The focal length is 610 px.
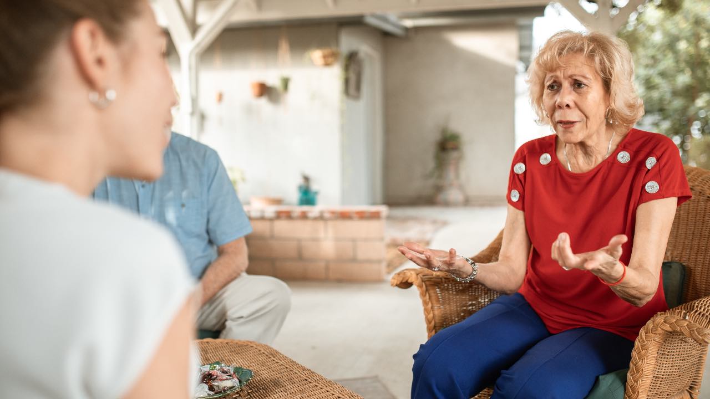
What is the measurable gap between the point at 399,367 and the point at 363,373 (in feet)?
0.59

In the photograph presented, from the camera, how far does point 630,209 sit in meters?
1.50

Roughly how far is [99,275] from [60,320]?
5 cm

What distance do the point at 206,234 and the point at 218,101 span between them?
635 centimetres

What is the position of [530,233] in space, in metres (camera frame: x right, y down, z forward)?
(0.50, 0.10, 1.73)

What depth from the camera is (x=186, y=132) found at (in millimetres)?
5512

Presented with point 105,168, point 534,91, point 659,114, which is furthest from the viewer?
point 659,114

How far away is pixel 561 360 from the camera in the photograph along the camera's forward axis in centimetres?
138

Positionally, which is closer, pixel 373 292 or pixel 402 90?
pixel 373 292

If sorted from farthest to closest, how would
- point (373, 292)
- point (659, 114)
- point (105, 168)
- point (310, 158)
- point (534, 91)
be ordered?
point (659, 114)
point (310, 158)
point (373, 292)
point (534, 91)
point (105, 168)

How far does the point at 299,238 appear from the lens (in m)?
4.52

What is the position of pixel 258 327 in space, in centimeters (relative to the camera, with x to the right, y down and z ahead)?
(-33, 44, 209)

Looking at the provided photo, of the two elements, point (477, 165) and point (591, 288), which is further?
point (477, 165)

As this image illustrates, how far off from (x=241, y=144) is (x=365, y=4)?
2910 millimetres

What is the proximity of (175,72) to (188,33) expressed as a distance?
11.1ft

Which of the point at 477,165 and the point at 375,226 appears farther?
the point at 477,165

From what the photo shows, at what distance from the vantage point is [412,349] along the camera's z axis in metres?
3.07

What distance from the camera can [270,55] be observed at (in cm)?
797

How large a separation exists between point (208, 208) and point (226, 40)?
6.55 meters

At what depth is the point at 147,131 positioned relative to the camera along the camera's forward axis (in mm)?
604

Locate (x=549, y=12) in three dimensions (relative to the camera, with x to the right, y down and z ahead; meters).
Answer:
(2.89, -2.78, 8.98)

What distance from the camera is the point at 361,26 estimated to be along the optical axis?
908 centimetres

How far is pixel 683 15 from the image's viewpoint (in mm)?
9547
